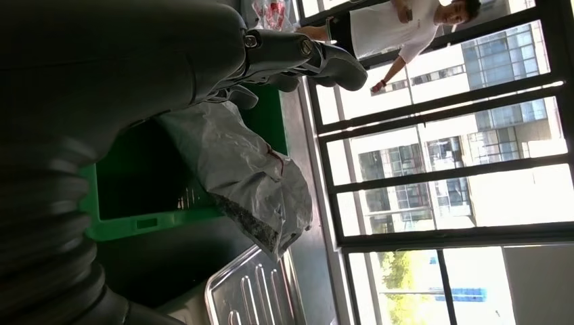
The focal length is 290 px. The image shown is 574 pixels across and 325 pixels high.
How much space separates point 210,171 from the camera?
1.152 ft

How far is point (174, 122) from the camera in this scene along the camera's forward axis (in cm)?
35.9

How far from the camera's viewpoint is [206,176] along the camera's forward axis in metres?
0.350

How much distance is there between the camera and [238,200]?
0.351 meters

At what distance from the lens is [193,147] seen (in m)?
0.353

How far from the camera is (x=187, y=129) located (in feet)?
1.166

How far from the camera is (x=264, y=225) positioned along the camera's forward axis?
35.8 cm
